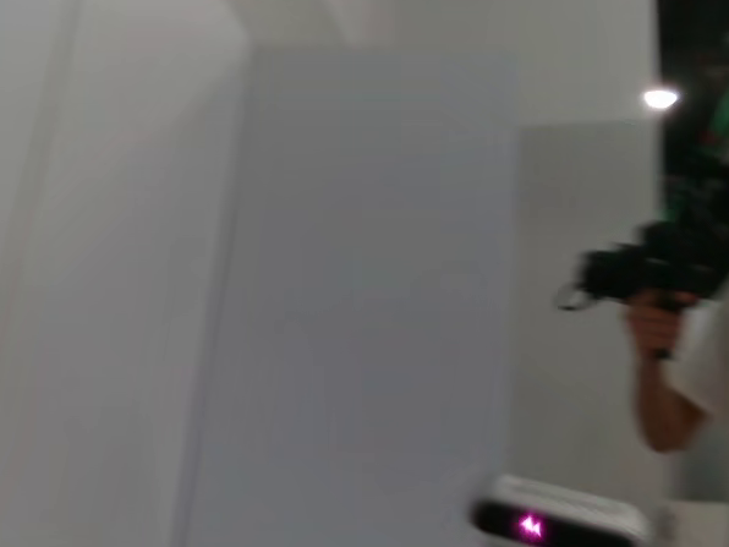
Query: whether the spot at pixel (418, 213) is farther from the viewer than the spot at pixel (597, 431)
Reply YES or NO.
Result: NO
Query: Need depth of the pale wall panel @ (362, 306) from the camera.
Result: Maybe 96.5 cm.
Query: Quick one: the spot at pixel (225, 333) nearer the lens than the spot at pixel (553, 132)? Reply YES or NO.
Result: YES
Query: What depth does the camera see the spot at pixel (231, 404) at?
Result: Close to 94.8 cm.
Query: From where this photo was taken, how far away is the spot at pixel (341, 149)?
Result: Depth: 103.9 cm.
